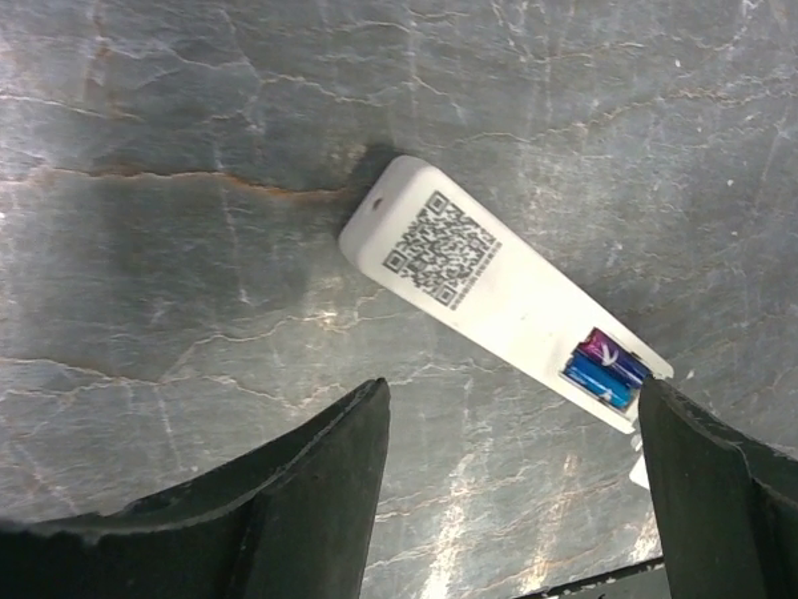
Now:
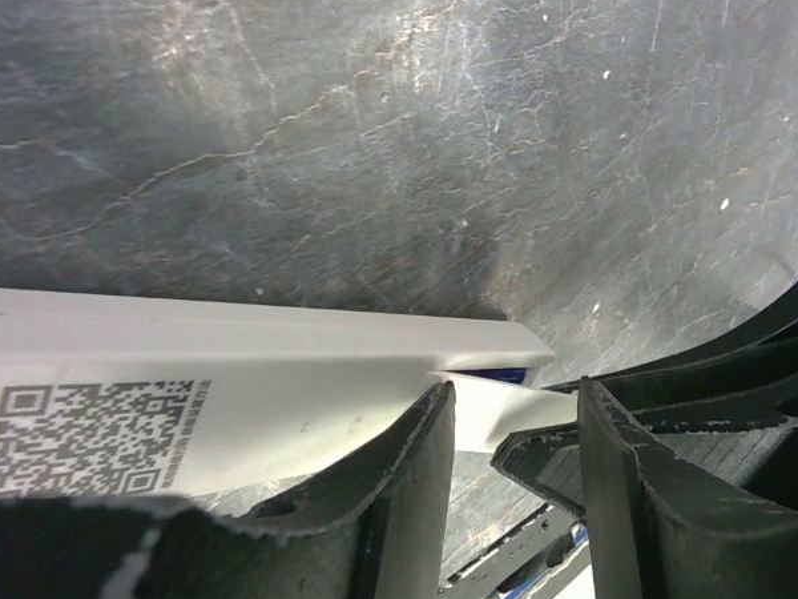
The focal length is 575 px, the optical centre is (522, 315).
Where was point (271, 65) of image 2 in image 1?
[555, 99]
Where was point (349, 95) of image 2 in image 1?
[584, 130]
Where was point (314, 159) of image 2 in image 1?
[555, 160]
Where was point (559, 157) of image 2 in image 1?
[689, 228]
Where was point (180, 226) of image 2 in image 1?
[480, 167]
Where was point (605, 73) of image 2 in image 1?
[730, 182]
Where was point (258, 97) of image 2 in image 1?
[543, 113]
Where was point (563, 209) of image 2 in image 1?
[683, 270]
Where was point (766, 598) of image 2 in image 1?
on the gripper
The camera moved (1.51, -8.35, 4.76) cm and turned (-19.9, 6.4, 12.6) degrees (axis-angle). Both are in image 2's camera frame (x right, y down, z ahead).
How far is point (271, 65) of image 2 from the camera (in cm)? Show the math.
Match in image 1: (555, 99)
Lens distortion: small
Without the rotation = (555, 99) rotated by (19.9, -6.4, -12.6) degrees = (406, -171)
Disparity in y = -171 - 65 = -236 px
Pixels from centre = -171 - 315 = -486 px
Depth = (focal length * move down - pixels from centre * move ahead) / disparity = (575 * (-8.35) - (-486) * 4.76) / (-236) = (-4801.25 - (-2313.36)) / (-236) = -2487.89 / (-236) = 10.5 cm
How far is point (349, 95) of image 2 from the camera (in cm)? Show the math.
Match in image 1: (584, 130)
Lens distortion: small
Without the rotation = (584, 130) rotated by (19.9, -6.4, -12.6) degrees = (450, -132)
Disparity in y = -132 - 95 = -227 px
Pixels from centre = -132 - 315 = -447 px
Depth = (focal length * move down - pixels from centre * move ahead) / disparity = (575 * (-8.35) - (-447) * 4.76) / (-227) = (-4801.25 - (-2127.72)) / (-227) = -2673.53 / (-227) = 11.8 cm
